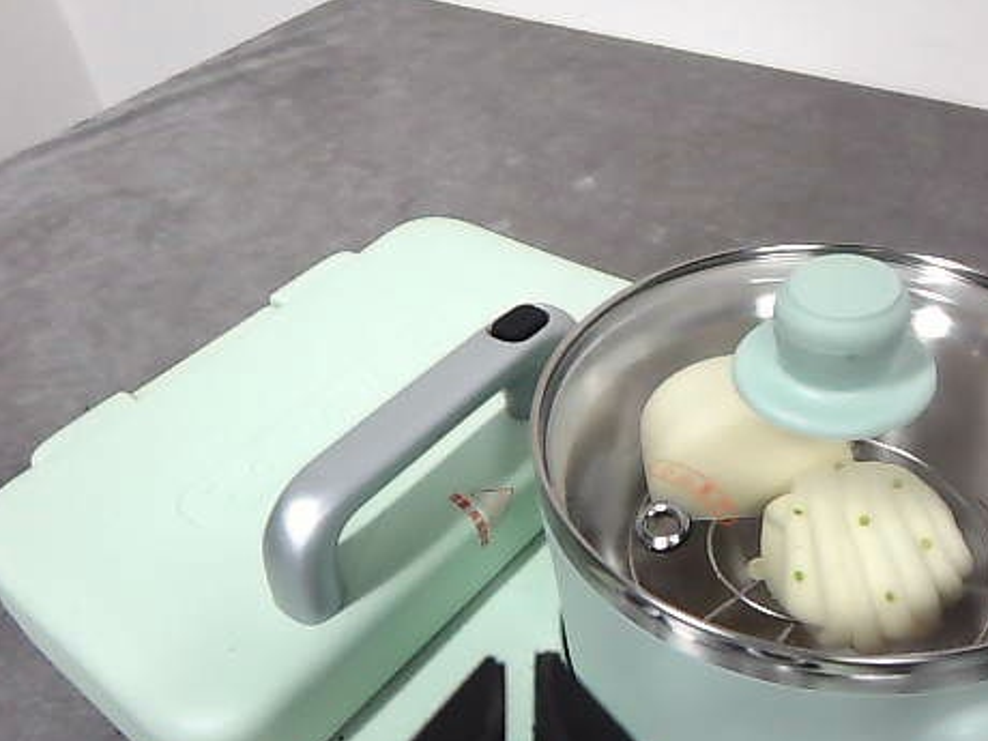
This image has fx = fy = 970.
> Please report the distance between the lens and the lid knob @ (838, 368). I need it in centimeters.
Roughly 23.0 centimeters from the viewpoint.
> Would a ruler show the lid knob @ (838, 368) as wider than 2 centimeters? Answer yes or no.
yes
